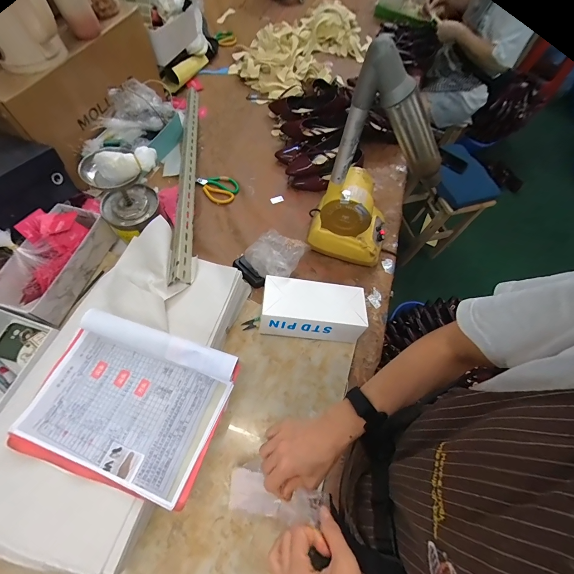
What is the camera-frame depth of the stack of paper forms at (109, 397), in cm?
51.1
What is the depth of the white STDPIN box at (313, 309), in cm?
69.5
